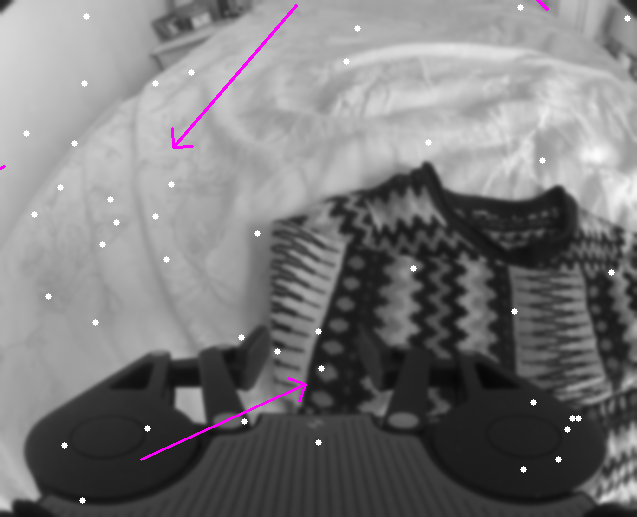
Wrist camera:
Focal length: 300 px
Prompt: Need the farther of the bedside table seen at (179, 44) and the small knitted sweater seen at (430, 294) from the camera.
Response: bedside table

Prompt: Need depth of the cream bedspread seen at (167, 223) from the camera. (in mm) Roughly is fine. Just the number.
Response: 288

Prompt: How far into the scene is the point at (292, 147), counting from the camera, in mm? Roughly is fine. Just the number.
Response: 324

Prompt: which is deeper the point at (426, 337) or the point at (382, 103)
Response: point at (382, 103)

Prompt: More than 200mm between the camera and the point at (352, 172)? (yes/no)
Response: yes

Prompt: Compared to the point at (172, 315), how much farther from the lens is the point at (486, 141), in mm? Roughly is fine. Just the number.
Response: 64

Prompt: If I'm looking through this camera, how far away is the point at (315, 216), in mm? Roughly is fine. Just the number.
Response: 266

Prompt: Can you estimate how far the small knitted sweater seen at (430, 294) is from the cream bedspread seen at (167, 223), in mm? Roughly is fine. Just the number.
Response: 266

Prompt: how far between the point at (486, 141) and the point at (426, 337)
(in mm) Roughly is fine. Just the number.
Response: 267

